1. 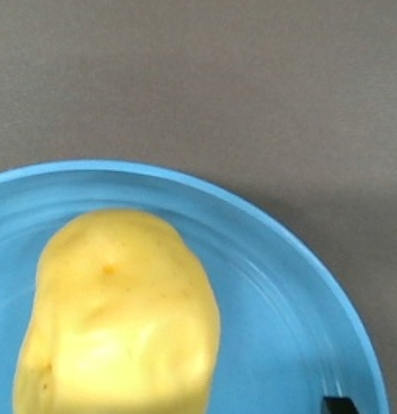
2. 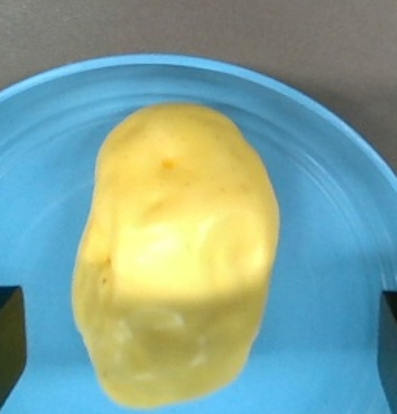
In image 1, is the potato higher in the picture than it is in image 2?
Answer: no
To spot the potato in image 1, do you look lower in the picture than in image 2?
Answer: yes
